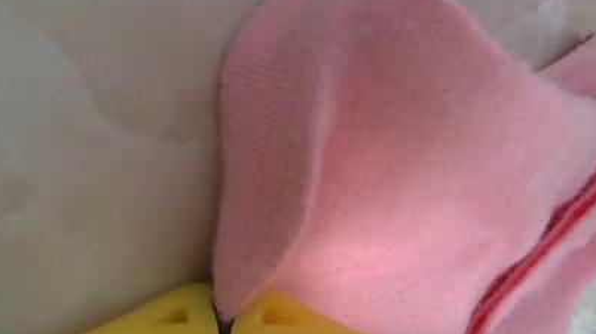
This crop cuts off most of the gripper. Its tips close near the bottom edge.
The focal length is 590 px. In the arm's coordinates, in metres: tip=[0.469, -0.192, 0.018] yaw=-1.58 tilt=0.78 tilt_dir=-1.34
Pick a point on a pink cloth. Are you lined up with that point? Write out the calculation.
Pink cloth: pixel (431, 190)
Where the gripper would land if it went straight down: (216, 314)
Offset right in the image ≈ 0.050 m
Offset up in the image ≈ 0.009 m
Image right, in the arm's axes = (cos(yaw), sin(yaw)) = (cos(-1.58), sin(-1.58)) = (-0.009, -1.000)
Image up, in the arm's axes = (-sin(yaw), cos(yaw)) = (1.000, -0.009)
Move = offset right * image right + offset up * image up = 0.050 * (-0.009, -1.000) + 0.009 * (1.000, -0.009) = (0.009, -0.050) m
Target = tip + move = (0.469, -0.192) + (0.009, -0.050) = (0.478, -0.242) m
Length of the move = sqrt(0.009^2 + (-0.050)^2) = 0.051 m
Lined up (within 0.02 m)? 0.051 >= 0.02, so no
